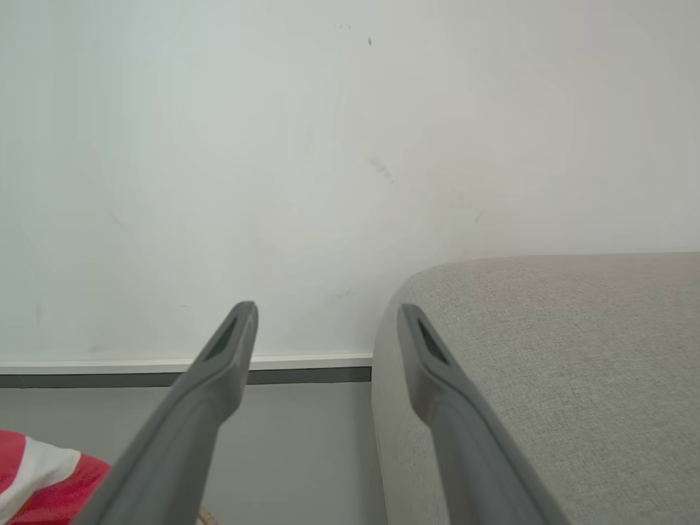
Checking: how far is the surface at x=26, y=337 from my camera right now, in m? Somewhere near 0.645 m.
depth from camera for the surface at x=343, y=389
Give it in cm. The camera is 71.2 cm from the surface at x=343, y=389.
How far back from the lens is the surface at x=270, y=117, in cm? Around 51.1 cm.
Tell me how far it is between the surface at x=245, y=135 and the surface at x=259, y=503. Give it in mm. Roughly 551 mm.
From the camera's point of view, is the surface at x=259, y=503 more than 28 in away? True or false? False
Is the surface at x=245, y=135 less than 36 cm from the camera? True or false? False
